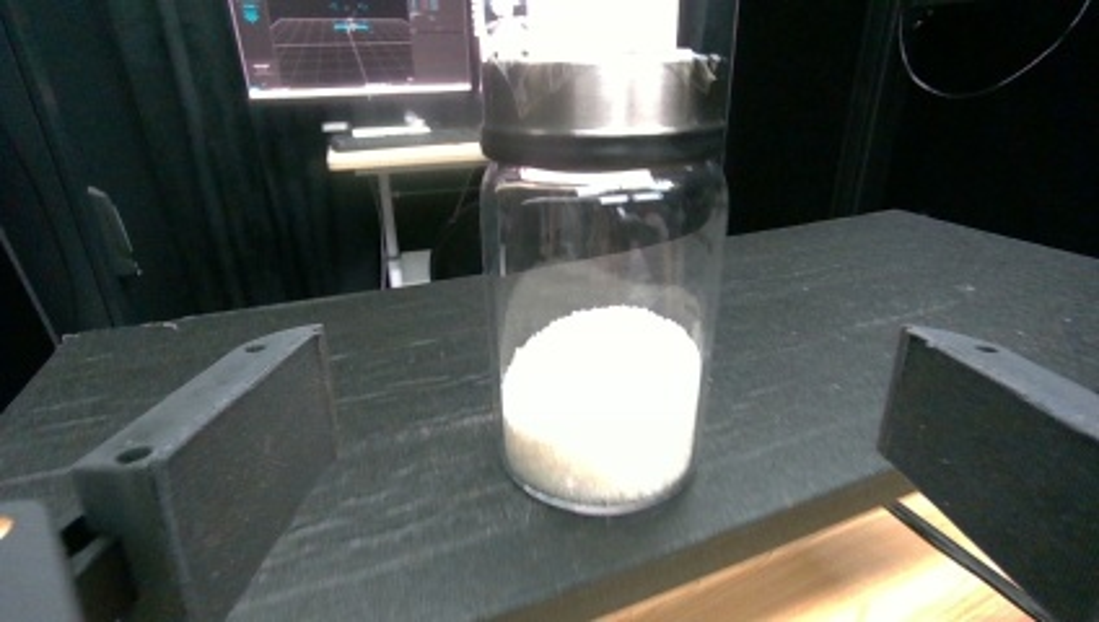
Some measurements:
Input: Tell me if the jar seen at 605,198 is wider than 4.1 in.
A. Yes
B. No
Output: B
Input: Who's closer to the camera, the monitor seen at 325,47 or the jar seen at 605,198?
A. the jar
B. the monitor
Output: A
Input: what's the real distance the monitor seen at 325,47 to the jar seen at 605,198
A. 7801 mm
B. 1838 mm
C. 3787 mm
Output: B
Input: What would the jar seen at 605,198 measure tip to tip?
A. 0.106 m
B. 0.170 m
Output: A
